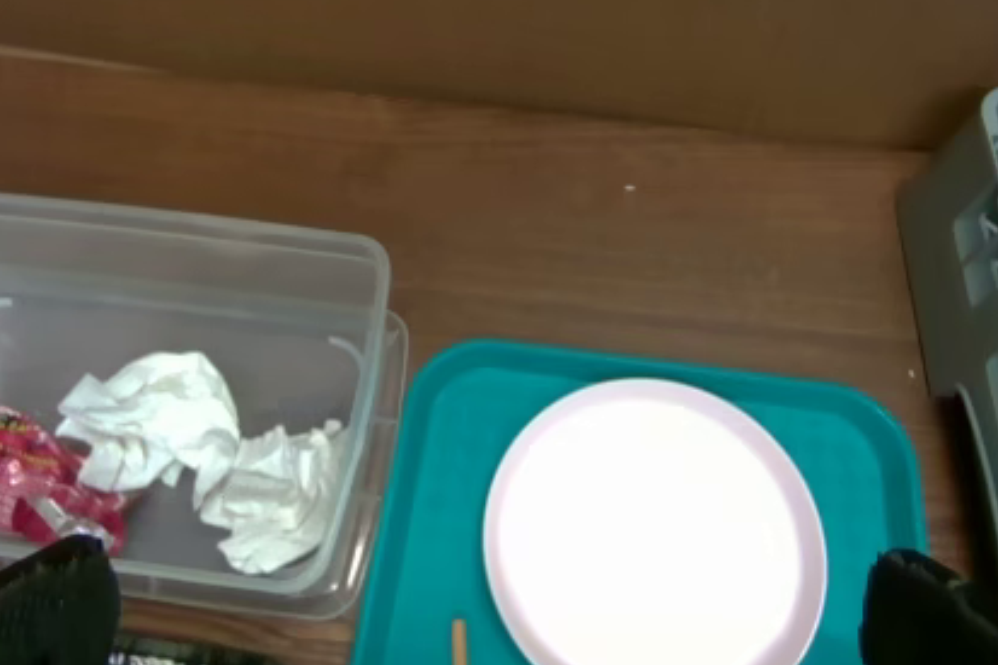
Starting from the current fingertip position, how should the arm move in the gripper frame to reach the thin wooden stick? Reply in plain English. From the current fingertip position, the thin wooden stick is reached by moving 18mm to the left, 272mm down and 231mm forward.
